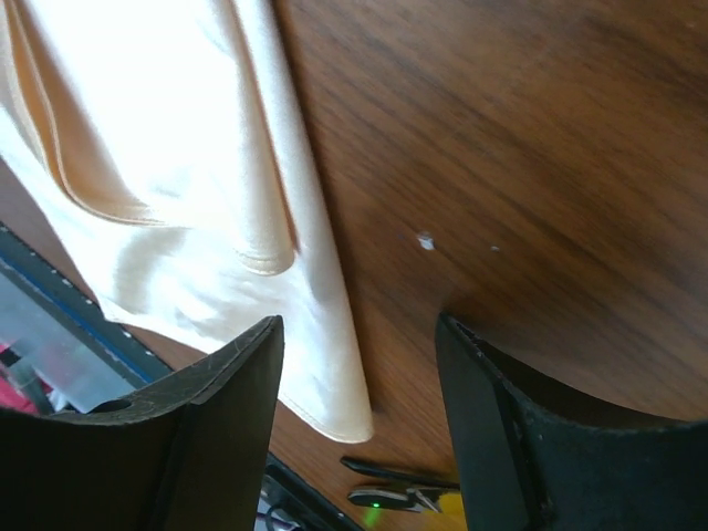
Q1. Report the point-to-point distance between the point at (374, 416) and the point at (152, 318). Report lengths in inches. Roughly is fine.
A1. 6 inches

Q2. I need to know which of the point at (550, 481) and the point at (323, 90) is farther from the camera.
A2. the point at (323, 90)

Q3. Would you say the point at (374, 416) is behind the point at (222, 406), depth-wise, from the camera's view? Write 1 for yes and 0 for no.
A3. 1

Q4. Tell me how far it is between the point at (550, 481) and the point at (323, 90). Report lengths in inches. Roughly is fine.
A4. 4 inches

Q5. What is the distance between the point at (532, 179) and the point at (222, 406), measured point to point, in inches? Roughly is fine.
A5. 3 inches

